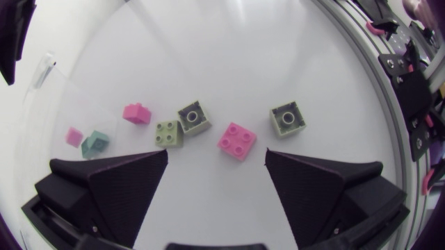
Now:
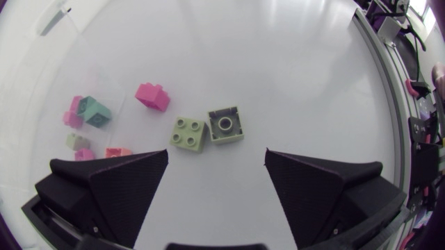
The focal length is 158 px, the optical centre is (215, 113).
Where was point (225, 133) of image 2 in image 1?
[194, 124]
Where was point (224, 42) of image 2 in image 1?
[183, 53]
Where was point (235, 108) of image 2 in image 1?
[197, 102]
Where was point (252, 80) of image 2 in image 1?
[211, 77]
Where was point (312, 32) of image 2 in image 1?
[259, 18]
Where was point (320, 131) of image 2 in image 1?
[282, 100]
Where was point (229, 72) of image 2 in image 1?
[192, 76]
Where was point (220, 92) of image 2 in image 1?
[187, 94]
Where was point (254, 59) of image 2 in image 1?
[210, 59]
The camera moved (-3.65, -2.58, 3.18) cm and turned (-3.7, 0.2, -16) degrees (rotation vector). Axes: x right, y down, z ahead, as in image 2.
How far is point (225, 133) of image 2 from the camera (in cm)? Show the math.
Match in image 1: (194, 124)
Lens distortion: small
Without the rotation = (194, 124) rotated by (3.7, -0.2, 16) degrees = (193, 108)
Shift in x = 193 - 225 = -32 px
Pixels from centre = 193 - 215 = -22 px
Depth = (focal length * move right - pixels from centre * move ahead) / shift = (158 * (-3.65) - (-22) * 3.18) / (-32) = (-576.7 - (-69.96)) / (-32) = -506.74 / (-32) = 15.8 cm
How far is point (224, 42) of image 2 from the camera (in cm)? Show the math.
Match in image 1: (183, 53)
Lens distortion: too large to triangulate
Estimated depth: about 22.3 cm
